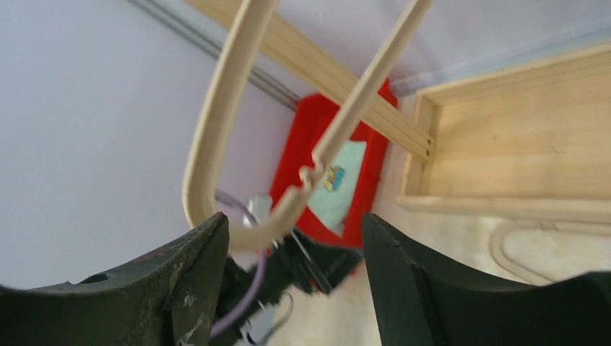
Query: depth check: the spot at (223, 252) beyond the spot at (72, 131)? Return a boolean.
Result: false
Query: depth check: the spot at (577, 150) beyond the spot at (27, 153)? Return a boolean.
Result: false
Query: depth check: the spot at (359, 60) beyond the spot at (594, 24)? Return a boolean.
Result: true
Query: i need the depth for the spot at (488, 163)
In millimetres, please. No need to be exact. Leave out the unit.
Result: 508
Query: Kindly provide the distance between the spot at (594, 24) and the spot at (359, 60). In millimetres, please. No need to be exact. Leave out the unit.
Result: 391
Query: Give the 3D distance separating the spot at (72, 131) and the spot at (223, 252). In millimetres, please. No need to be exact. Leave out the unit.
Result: 579
